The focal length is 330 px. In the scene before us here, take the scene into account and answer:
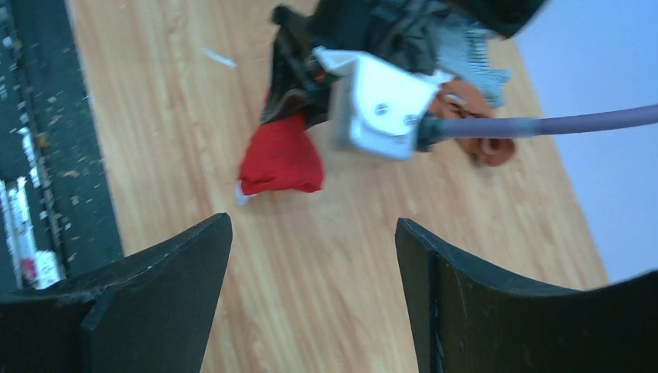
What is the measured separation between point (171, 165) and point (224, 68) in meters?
0.111

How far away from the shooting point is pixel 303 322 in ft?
0.963

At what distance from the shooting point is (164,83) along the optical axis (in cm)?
28.8

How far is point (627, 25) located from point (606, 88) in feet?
0.311

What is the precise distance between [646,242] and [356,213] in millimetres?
533

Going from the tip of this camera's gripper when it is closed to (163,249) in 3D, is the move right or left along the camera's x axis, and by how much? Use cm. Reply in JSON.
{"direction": "left", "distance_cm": 4.4}

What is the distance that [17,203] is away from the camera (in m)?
0.219

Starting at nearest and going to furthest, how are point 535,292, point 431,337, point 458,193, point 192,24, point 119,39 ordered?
point 535,292, point 431,337, point 119,39, point 192,24, point 458,193

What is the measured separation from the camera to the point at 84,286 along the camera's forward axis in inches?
2.83

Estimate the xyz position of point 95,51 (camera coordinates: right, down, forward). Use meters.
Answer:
(-0.186, -0.108, 0.267)

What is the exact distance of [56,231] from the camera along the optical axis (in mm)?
235

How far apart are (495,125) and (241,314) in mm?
230

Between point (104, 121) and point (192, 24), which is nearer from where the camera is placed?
point (104, 121)

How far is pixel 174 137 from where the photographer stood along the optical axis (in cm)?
28.0

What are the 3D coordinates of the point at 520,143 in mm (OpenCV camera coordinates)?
(324, -68, 550)

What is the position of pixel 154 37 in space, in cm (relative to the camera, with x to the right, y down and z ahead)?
(-15.3, -13.1, 29.3)

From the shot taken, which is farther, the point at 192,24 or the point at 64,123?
the point at 192,24

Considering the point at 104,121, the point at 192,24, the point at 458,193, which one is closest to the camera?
the point at 104,121

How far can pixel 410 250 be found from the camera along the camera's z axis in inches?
4.68

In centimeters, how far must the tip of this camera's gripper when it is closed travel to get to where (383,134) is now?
5.6

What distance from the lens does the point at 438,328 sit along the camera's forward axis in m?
0.091

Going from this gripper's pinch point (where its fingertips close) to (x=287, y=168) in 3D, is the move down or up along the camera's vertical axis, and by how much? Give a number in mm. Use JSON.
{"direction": "up", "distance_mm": 31}

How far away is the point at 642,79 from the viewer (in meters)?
0.510

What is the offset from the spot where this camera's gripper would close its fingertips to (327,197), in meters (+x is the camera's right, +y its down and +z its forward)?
(0.007, -0.005, 0.190)

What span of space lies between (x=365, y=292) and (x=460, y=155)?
0.813 ft

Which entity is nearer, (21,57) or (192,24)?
(21,57)

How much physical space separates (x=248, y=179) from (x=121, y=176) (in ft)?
0.318
